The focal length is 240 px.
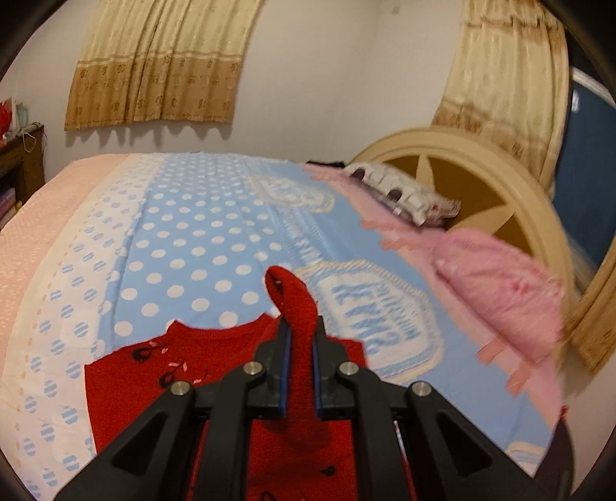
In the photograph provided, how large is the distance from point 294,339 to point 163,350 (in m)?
0.274

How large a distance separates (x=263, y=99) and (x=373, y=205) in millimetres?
1419

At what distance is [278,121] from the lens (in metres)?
1.796

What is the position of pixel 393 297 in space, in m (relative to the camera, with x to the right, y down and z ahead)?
(0.217, 0.080, 0.519)

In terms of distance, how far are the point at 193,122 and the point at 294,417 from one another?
2.070 meters

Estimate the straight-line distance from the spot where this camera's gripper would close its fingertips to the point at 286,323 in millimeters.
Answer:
24

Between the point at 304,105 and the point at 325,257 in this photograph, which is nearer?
the point at 325,257

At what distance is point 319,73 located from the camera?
1.586 meters

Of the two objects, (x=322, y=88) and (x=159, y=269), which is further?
(x=322, y=88)

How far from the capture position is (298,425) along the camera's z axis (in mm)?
93

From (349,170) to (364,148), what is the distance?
580mm

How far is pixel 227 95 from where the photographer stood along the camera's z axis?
1.434m

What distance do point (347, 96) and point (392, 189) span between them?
1.387 metres

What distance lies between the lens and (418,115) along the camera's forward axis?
1.151 metres

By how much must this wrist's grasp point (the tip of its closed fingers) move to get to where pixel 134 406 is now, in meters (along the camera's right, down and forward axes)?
(-0.208, 0.143, 0.067)

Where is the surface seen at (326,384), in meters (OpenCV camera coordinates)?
(0.008, 0.040, 0.071)

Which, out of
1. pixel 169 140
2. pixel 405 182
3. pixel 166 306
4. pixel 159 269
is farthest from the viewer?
pixel 169 140

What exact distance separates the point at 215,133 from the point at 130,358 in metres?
1.929

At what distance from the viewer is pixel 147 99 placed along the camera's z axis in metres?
1.174

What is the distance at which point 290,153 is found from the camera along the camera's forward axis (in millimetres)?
2037

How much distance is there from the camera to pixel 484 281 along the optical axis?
54.3 centimetres

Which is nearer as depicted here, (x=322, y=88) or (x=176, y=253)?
(x=176, y=253)

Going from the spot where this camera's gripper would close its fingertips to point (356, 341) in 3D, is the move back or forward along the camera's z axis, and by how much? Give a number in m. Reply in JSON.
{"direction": "forward", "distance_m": 0.241}

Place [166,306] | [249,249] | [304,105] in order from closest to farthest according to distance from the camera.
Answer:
1. [166,306]
2. [249,249]
3. [304,105]

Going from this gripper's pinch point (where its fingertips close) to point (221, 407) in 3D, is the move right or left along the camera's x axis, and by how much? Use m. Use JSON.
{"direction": "left", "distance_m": 0.022}

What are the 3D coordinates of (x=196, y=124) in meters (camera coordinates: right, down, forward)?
(-0.850, -1.137, 1.547)

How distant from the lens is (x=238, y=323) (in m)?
0.360
